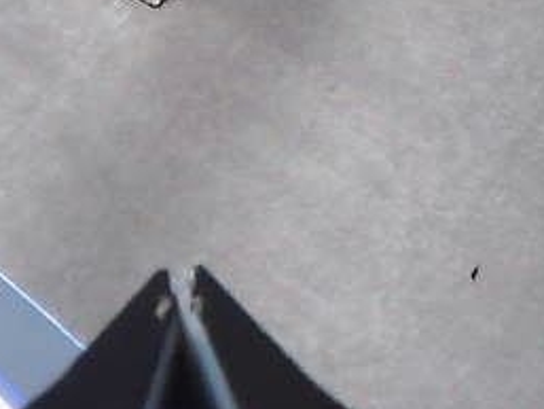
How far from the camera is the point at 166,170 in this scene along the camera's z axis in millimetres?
480

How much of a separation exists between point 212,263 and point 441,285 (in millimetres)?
107

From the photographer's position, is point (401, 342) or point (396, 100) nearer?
point (401, 342)

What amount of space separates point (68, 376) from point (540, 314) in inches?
12.98

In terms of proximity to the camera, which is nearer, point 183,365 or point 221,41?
point 183,365

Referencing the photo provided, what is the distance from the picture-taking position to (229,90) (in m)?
0.478

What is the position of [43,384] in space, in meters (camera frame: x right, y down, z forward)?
(-0.115, 0.091, 0.484)

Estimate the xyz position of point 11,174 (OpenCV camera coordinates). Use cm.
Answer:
(-14.3, -1.6, 51.4)

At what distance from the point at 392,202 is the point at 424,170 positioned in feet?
0.065

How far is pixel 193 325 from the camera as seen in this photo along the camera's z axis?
112mm

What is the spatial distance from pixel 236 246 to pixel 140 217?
0.181ft

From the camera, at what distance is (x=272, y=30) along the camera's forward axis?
47.8cm

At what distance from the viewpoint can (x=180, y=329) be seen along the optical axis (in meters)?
0.111

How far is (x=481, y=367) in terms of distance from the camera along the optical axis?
1.323ft

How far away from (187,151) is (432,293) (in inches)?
5.52

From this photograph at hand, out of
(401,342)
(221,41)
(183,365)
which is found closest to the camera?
(183,365)

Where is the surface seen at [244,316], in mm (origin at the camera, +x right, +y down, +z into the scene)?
(-3, 13, 112)

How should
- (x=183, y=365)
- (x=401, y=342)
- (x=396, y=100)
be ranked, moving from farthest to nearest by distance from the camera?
1. (x=396, y=100)
2. (x=401, y=342)
3. (x=183, y=365)

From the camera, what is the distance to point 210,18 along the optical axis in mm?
494

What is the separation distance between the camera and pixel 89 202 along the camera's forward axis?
491 mm

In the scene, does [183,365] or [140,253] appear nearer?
[183,365]

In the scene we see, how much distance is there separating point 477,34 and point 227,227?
14.6cm

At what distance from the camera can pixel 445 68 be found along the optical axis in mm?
441
